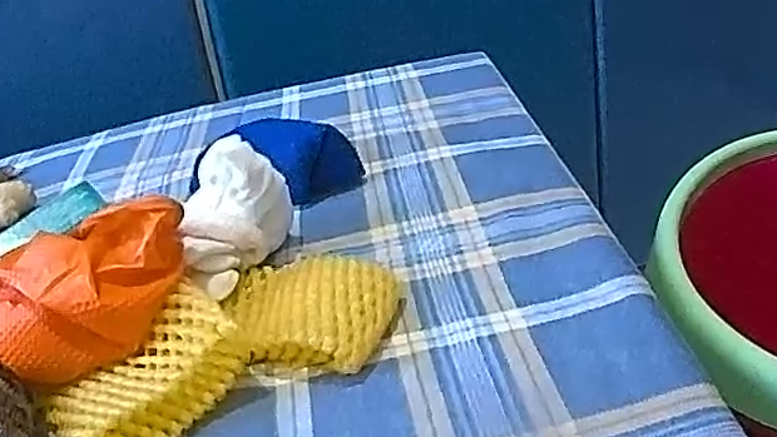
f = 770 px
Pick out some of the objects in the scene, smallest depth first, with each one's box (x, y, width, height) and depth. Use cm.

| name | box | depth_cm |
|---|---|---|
| white crumpled plastic bag | [179, 135, 114, 166] | 32.5 |
| blue cloth | [233, 118, 132, 90] | 39.4 |

